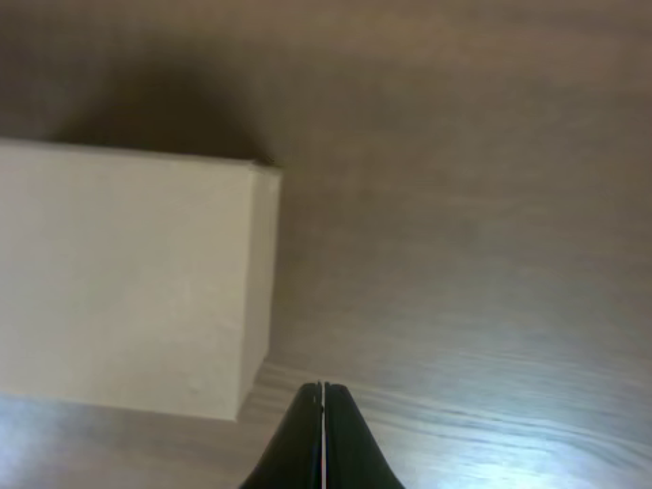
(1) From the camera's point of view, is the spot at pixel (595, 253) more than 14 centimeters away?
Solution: yes
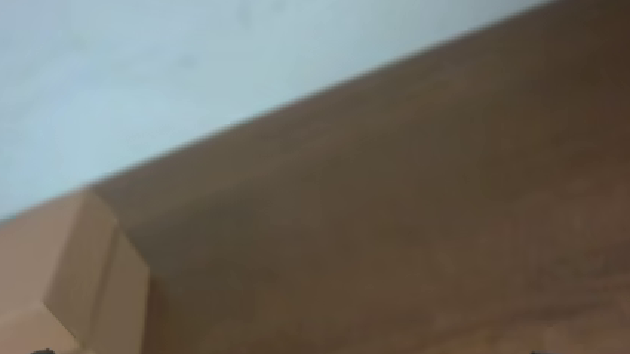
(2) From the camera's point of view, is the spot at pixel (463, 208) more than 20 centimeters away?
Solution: yes
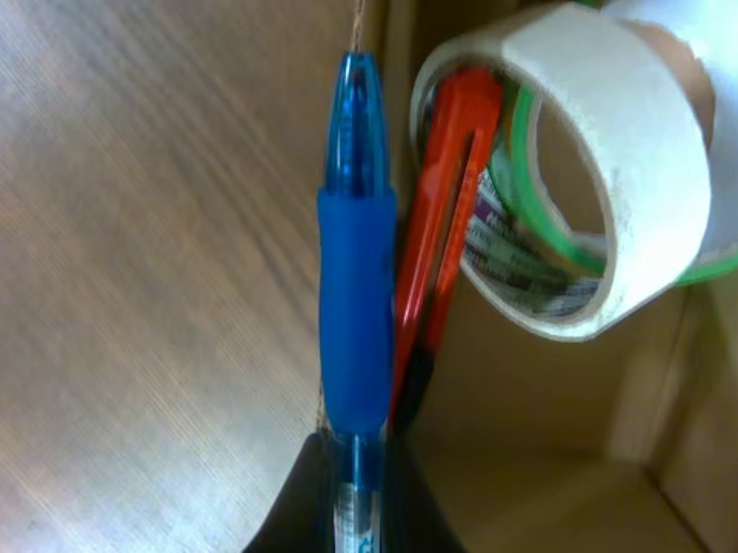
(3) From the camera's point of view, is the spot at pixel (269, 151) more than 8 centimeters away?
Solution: yes
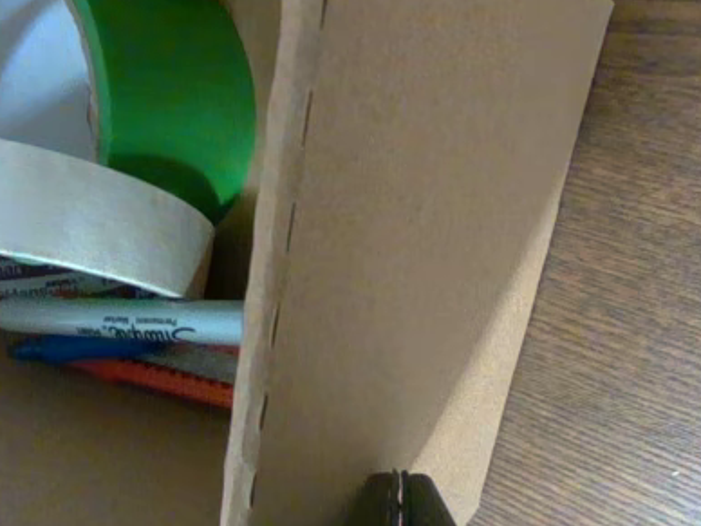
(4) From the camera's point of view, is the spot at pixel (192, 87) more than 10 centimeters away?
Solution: yes
